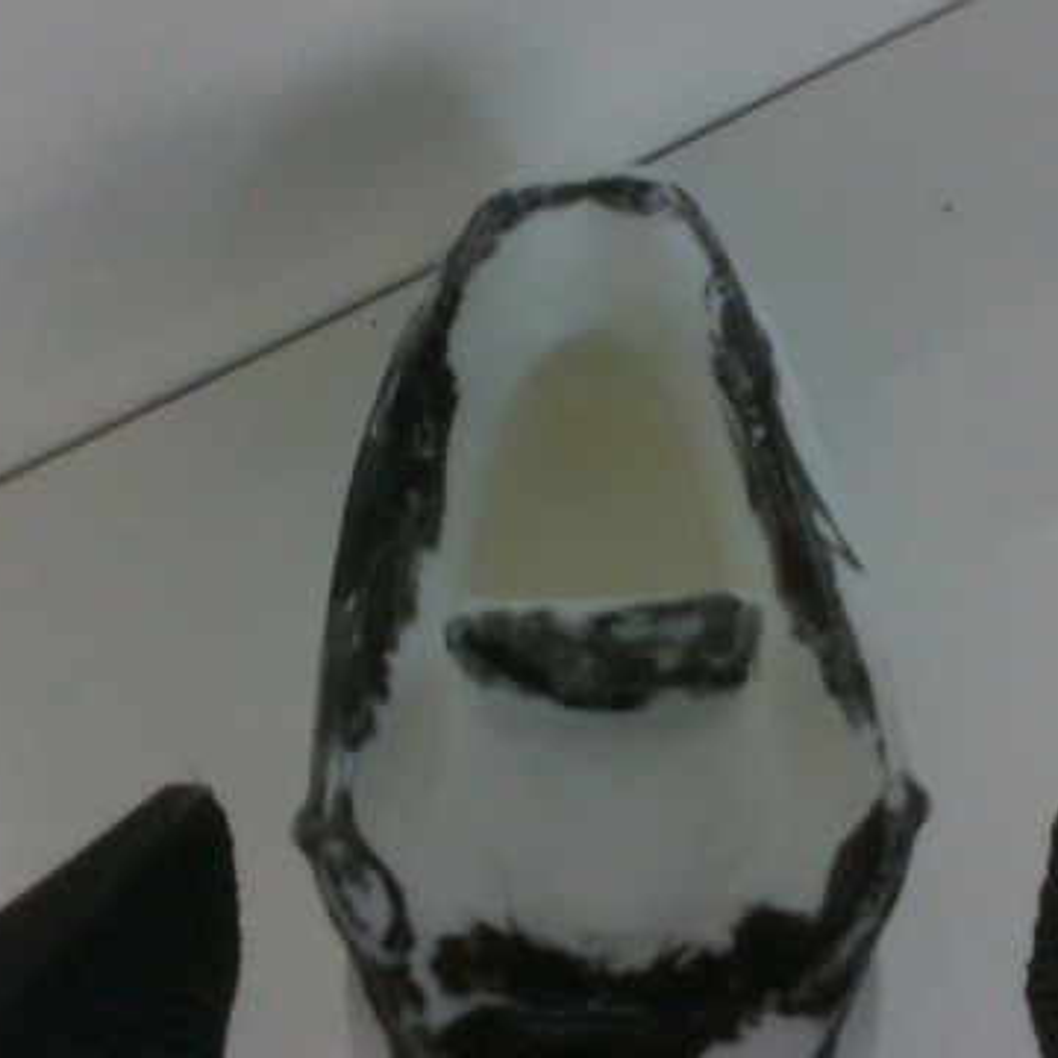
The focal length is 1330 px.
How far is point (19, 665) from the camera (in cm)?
18.8
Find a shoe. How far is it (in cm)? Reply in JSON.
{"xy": [609, 636], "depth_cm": 9.9}
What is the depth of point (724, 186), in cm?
20.0
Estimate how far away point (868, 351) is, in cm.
19.3
